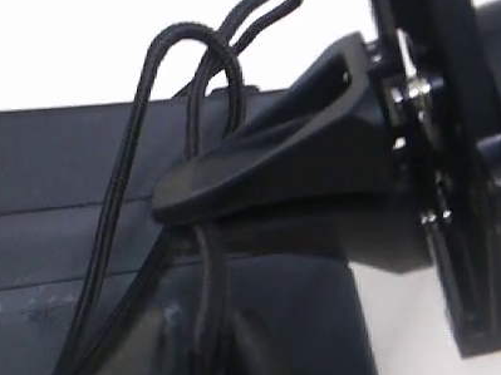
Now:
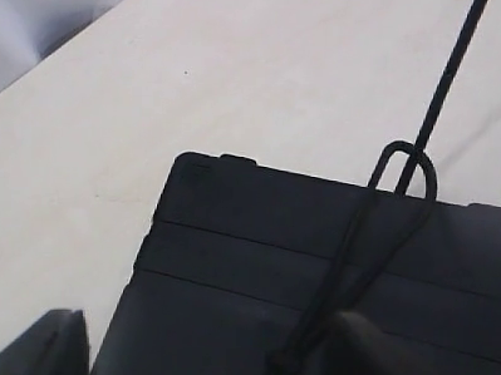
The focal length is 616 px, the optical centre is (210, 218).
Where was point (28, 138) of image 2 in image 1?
out of view
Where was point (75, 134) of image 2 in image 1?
out of view
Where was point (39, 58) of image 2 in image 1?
out of view
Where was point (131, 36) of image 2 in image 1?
out of view
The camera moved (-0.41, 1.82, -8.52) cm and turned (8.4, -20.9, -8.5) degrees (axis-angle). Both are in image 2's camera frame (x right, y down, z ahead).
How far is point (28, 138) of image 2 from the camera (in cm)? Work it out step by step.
In image 1: out of view, so can't triangulate
Depth ≈ 55.8 cm
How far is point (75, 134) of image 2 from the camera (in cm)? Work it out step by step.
In image 1: out of view, so can't triangulate
Depth ≈ 55.2 cm
